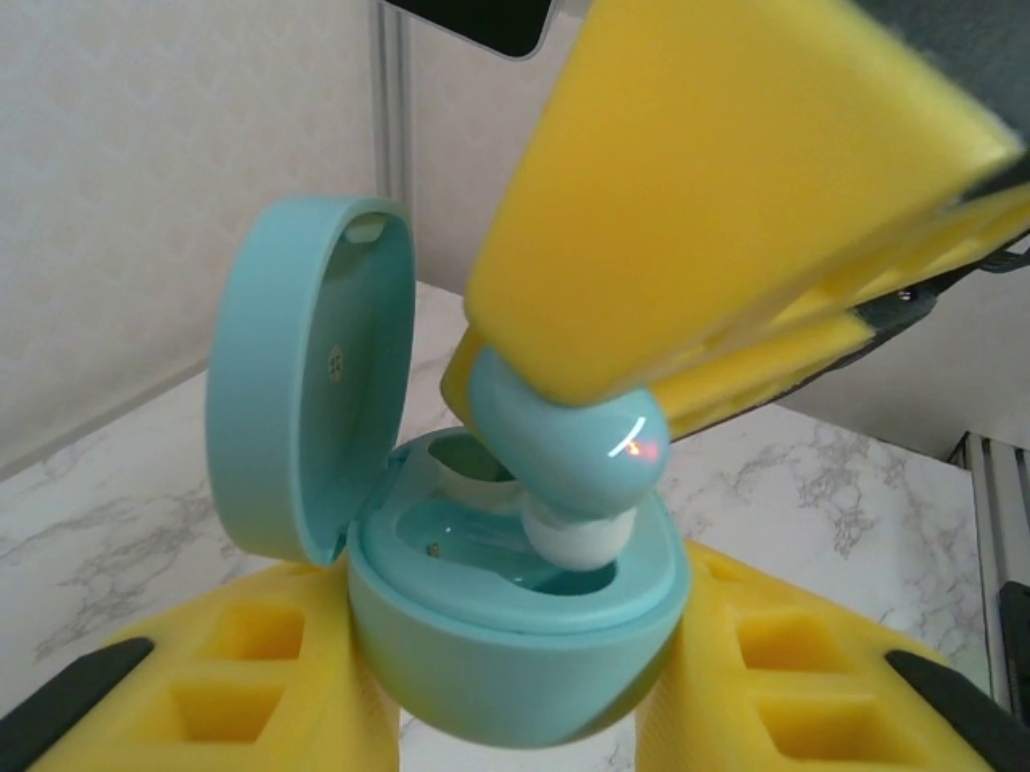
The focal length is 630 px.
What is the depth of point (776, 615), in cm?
7.1
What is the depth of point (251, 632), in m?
0.07
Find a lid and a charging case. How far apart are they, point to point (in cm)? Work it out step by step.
Lid: at (298, 381), depth ~ 5.8 cm
Charging case: at (509, 650), depth ~ 6.2 cm
Gap across the image ~ 3.3 cm
Depth gap = 6.2 - 5.8 = 0.4 cm
Distance = sqrt(gap across the image**2 + depth gap**2) = sqrt(3.3**2 + 0.4**2) = 3.3 cm
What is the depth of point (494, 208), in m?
0.80
